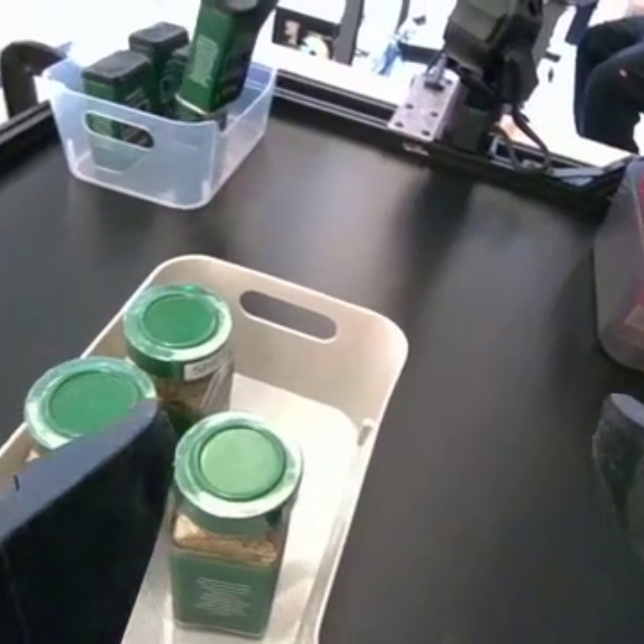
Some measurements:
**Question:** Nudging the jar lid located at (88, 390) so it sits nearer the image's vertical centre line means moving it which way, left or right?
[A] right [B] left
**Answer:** A

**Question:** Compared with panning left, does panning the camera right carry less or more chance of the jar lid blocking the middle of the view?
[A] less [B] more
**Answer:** A

